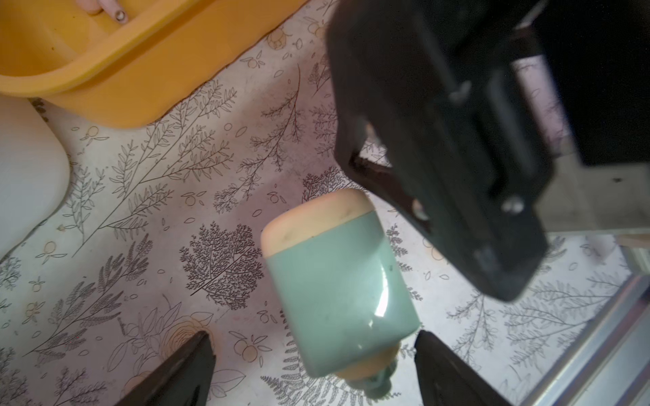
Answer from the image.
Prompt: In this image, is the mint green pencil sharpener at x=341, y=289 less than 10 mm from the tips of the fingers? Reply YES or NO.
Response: NO

